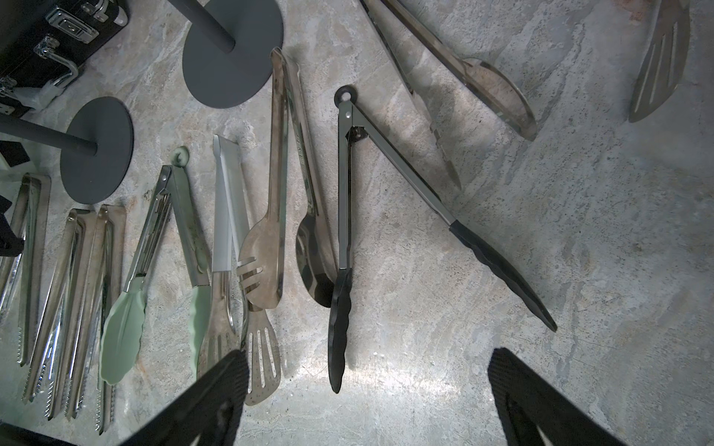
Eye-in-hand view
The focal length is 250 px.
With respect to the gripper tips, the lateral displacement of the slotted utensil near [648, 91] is eight inches to the right.
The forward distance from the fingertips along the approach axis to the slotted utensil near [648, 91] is five inches.
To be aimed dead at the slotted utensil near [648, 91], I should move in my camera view up.
